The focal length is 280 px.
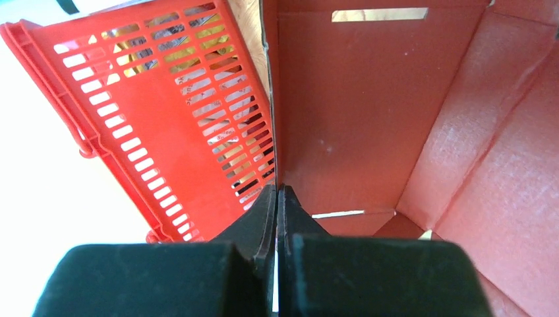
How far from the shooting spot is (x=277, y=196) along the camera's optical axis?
12.2 centimetres

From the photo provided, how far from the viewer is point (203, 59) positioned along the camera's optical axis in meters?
0.376

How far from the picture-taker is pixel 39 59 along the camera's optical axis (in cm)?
29.8

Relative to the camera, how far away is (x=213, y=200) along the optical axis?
42.4 centimetres

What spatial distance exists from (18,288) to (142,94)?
0.628 metres

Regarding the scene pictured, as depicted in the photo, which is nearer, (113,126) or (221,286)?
(221,286)

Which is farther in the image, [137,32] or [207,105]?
[207,105]

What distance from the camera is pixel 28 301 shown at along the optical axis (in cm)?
64.5

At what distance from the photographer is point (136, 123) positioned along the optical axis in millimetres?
355

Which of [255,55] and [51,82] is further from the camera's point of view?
[255,55]

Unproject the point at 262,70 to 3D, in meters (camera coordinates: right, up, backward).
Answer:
(-0.019, 0.120, -0.392)

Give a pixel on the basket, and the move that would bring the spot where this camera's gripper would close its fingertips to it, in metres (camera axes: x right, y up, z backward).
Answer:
(165, 112), offset (-0.140, 0.076, -0.219)

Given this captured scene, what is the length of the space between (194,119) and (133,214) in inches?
16.74

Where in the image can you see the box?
(356,106)

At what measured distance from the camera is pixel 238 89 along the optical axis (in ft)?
1.336

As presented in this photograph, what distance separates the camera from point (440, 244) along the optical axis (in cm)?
3.4

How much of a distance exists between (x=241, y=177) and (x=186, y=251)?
0.406 m

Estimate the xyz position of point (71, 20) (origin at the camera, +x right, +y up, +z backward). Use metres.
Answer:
(-0.226, 0.150, -0.309)

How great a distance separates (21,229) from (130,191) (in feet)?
1.538
